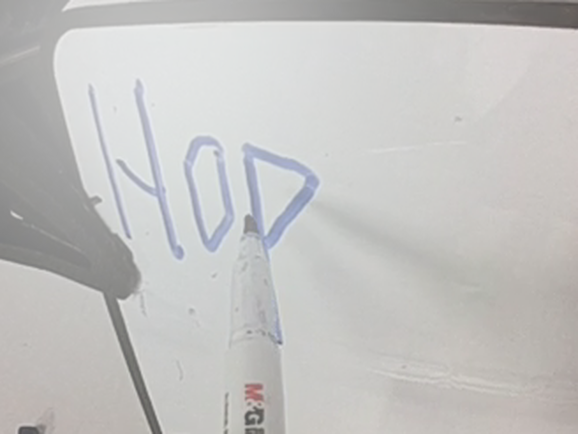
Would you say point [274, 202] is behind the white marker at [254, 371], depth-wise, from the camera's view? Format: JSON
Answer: {"answer": true}
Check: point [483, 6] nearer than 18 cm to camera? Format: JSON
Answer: {"answer": true}
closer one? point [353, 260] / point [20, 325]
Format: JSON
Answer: {"answer": "point [353, 260]"}
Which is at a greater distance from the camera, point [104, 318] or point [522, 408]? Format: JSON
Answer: {"answer": "point [104, 318]"}
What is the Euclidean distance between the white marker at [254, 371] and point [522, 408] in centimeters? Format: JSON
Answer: {"answer_cm": 8.0}
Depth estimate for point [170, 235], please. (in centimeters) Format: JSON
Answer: {"answer_cm": 17.6}
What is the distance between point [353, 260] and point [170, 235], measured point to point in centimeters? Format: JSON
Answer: {"answer_cm": 5.9}
